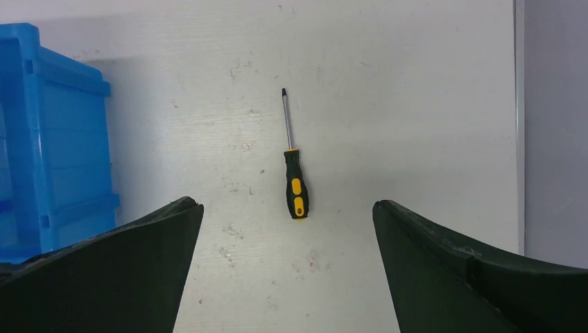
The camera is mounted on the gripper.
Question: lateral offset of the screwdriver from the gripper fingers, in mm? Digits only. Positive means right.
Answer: 9

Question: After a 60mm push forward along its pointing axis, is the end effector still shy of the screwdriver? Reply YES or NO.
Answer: YES.

